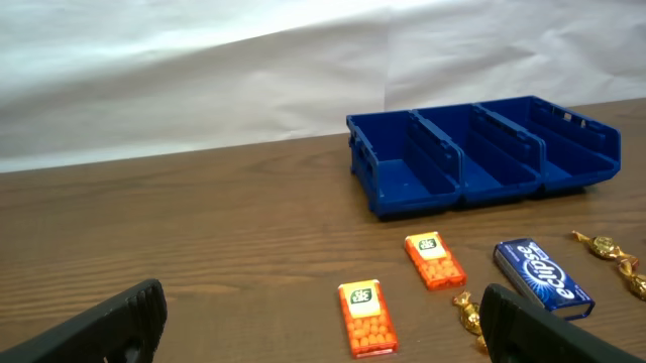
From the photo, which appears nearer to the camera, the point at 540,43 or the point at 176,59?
the point at 176,59

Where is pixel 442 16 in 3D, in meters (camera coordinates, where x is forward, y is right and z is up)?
(0.544, 0.212, 0.278)

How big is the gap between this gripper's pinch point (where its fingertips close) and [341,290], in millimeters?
212

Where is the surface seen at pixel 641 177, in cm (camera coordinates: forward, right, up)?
(43.6, 43.7, 0.6)

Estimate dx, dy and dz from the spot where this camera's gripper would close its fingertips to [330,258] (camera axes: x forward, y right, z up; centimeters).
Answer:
(25.3, 1.5, -4.6)

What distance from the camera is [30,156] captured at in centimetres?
58.5

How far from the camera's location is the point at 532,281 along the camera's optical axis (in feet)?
0.910

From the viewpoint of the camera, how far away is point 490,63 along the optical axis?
0.598m

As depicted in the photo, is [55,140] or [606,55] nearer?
[55,140]

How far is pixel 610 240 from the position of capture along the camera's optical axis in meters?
0.323

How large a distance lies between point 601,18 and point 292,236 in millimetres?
677

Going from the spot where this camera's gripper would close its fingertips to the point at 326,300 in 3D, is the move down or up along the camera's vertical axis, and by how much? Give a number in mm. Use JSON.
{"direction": "down", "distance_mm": 74}

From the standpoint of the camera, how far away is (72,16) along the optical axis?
1.603 ft

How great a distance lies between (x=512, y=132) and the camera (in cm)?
41.3

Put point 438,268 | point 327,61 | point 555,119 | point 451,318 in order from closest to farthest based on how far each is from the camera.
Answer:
point 451,318 → point 438,268 → point 555,119 → point 327,61

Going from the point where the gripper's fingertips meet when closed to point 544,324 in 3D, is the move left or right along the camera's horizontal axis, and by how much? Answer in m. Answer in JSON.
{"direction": "right", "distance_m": 0.048}

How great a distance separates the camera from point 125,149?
1.968ft

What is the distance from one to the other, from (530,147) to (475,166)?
0.100 m

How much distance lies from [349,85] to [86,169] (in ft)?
1.612

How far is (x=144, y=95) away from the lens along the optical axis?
1.813 feet

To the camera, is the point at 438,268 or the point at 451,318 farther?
the point at 438,268

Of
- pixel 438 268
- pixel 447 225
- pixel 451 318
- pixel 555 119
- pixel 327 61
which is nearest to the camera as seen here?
pixel 451 318

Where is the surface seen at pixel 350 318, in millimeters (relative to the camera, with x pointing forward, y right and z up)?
(273, 29, -114)

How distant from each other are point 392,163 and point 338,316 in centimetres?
28.3

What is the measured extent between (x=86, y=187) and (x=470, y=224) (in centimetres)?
57.1

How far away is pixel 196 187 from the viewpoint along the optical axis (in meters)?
0.500

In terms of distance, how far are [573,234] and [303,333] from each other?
0.309 metres
